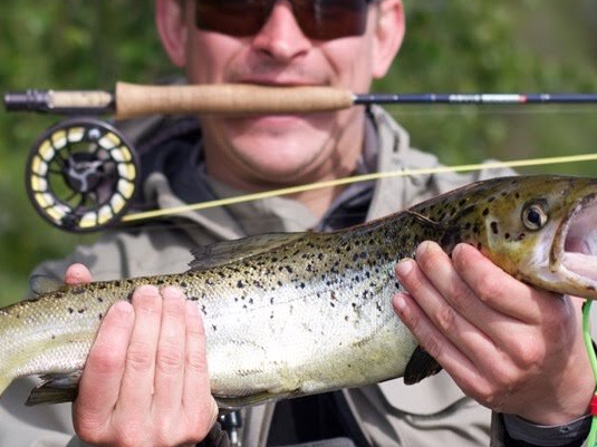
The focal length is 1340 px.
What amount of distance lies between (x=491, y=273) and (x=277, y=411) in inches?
37.4

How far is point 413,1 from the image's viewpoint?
279 inches

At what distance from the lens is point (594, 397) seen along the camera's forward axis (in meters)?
2.47

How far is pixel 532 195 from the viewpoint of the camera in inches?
94.8

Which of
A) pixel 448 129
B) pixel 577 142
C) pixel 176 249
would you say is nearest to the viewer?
pixel 176 249

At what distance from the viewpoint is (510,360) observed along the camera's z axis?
2384 mm

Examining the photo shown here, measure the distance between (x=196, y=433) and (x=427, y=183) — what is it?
3.40 feet

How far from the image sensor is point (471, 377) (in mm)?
2445

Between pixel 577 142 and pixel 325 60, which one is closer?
pixel 325 60

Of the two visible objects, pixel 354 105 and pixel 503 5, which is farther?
pixel 503 5

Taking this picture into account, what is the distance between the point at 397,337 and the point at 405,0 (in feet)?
15.1

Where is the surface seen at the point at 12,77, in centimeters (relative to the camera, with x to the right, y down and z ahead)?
(-125, -64, 584)

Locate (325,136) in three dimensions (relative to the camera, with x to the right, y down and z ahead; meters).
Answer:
(0.07, -0.22, 3.42)

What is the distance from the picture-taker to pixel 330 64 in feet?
11.6

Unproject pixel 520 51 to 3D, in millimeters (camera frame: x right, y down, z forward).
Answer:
(1240, -960, 7524)

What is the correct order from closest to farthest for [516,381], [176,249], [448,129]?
[516,381]
[176,249]
[448,129]

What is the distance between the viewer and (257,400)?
8.77 ft

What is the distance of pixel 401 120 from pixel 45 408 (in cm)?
441

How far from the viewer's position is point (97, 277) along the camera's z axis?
10.8 feet

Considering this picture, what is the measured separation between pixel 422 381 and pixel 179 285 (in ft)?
2.10

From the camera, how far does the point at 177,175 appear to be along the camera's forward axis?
364 cm

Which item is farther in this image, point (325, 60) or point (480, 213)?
point (325, 60)

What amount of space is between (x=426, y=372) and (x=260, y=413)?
55cm
